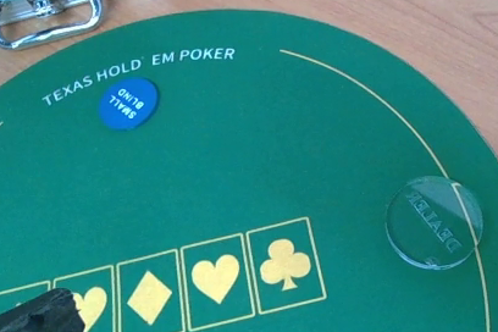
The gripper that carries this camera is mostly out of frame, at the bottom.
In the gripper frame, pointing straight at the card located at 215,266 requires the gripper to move down.
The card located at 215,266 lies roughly 22.9 centimetres from the fingertips.
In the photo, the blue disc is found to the left of the gripper.
